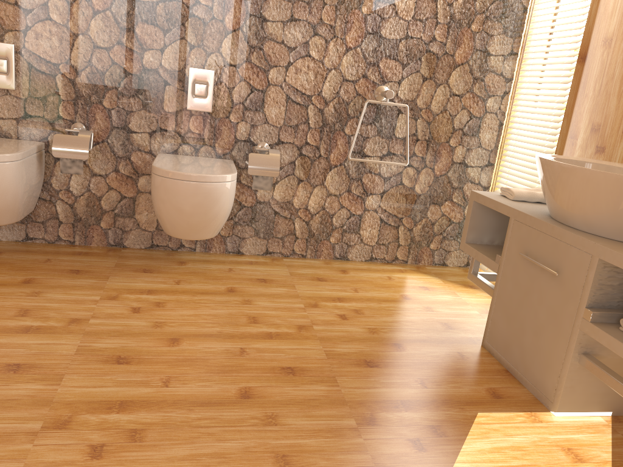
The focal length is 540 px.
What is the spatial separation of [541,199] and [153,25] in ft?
6.17

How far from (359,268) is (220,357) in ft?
4.18

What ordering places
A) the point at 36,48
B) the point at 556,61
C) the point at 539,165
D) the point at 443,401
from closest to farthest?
the point at 443,401 → the point at 539,165 → the point at 36,48 → the point at 556,61

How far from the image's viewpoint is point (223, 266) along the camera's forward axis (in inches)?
106

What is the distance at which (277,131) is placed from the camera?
8.98ft

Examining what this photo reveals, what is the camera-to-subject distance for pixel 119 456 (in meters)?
1.30

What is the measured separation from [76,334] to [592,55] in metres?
2.39

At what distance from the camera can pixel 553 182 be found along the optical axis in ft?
5.83

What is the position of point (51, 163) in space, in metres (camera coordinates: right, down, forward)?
(-1.24, -0.33, 2.57)

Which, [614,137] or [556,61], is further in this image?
[556,61]

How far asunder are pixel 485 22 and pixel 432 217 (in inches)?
41.7

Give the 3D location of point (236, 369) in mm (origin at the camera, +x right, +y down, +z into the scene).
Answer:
(-242, 442, 1753)

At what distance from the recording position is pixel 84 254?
8.58 feet

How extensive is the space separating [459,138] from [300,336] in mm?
1527

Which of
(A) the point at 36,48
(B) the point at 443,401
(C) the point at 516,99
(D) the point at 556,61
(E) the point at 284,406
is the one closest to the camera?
(E) the point at 284,406

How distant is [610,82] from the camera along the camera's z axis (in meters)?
2.25

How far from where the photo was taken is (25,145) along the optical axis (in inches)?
93.4

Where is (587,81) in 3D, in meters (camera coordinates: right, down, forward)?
(1.22, -0.67, 2.39)

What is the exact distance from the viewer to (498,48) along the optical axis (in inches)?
112

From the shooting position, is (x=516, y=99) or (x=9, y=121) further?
(x=516, y=99)

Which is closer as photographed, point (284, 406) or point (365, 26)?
point (284, 406)

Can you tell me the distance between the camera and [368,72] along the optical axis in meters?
2.74

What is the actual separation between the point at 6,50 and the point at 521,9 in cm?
250
